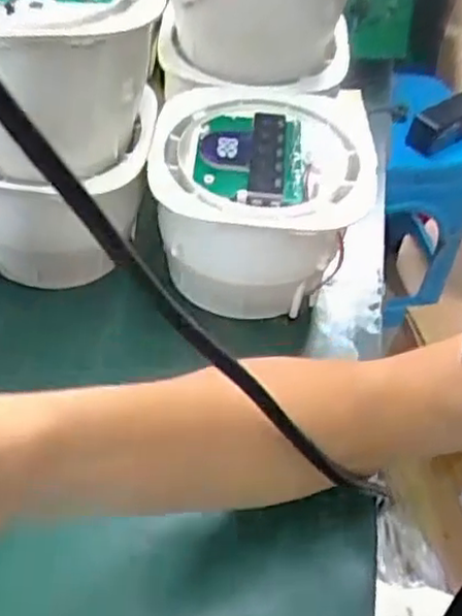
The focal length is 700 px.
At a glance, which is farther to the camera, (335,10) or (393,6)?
(393,6)

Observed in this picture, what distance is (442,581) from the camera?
1.062 metres

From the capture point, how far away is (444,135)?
1.228 m

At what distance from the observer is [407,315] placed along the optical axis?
46.71 inches

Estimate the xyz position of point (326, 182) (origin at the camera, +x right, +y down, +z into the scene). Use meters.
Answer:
(0.057, -0.076, 0.455)

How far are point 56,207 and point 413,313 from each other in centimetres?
85.6

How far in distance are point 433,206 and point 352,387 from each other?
100.9 cm

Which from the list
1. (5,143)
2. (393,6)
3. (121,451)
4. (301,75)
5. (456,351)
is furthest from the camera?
(393,6)

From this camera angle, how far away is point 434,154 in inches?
48.46

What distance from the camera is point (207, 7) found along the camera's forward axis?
0.483 m

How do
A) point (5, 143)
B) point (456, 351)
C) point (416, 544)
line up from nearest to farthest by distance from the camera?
point (456, 351)
point (5, 143)
point (416, 544)

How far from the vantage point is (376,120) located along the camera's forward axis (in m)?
0.702

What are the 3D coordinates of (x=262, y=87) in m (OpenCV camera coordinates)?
(0.020, -0.152, 0.517)

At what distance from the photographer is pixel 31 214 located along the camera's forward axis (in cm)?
43.1

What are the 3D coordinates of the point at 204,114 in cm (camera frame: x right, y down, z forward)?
(-1.9, -12.9, 49.3)

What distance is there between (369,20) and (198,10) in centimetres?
24.9

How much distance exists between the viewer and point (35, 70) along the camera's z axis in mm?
375

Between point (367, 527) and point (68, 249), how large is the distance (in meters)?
0.257

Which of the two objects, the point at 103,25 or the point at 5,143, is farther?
the point at 5,143

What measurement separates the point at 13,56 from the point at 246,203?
152 millimetres

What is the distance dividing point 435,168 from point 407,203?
0.224 feet

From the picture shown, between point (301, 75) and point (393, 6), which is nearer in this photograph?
point (301, 75)

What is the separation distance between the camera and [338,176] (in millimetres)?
460
